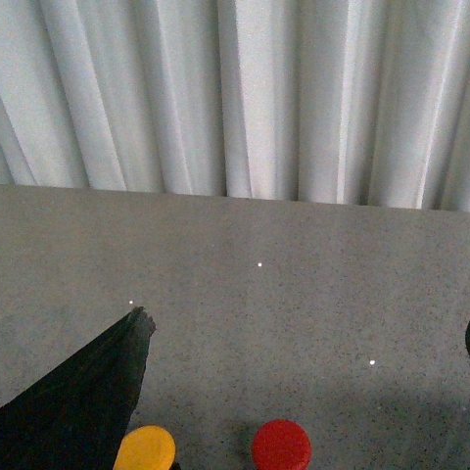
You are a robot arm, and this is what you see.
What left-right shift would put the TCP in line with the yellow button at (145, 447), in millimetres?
left: 87 millimetres
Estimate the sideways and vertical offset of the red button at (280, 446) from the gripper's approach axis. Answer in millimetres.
left: 2 millimetres, then down: 164 millimetres
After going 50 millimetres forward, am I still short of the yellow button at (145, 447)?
yes
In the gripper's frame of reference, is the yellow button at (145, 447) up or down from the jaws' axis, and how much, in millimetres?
down: 166 millimetres
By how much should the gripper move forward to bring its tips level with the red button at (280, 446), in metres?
approx. 0.069 metres
